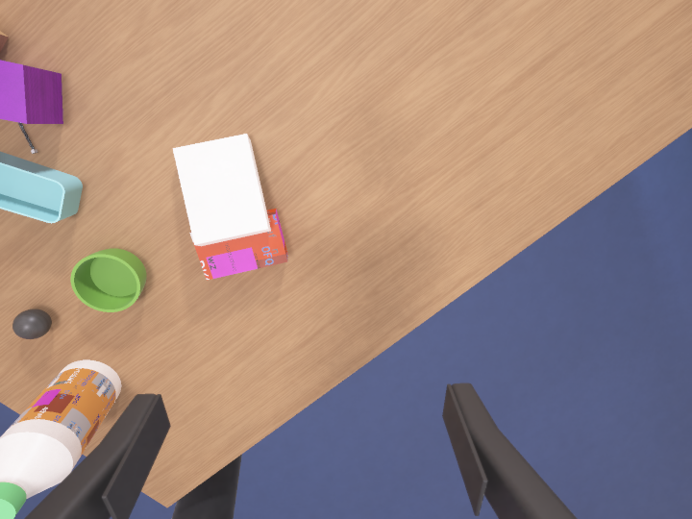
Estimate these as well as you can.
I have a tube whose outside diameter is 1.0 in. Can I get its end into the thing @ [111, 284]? Yes.
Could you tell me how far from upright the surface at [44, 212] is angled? 1°.
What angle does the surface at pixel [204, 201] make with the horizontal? 22°.
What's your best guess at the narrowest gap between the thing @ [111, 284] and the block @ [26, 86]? 4.6 in.
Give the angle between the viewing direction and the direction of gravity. 22°.
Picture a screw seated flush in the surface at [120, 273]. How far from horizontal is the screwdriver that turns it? 90°.
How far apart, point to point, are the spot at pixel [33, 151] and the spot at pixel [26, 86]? 2.9 in.
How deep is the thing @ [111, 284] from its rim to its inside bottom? 1.0 in.
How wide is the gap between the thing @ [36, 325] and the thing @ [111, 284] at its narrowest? 1.9 in.
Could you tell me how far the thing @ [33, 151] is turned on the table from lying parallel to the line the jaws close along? 78°.
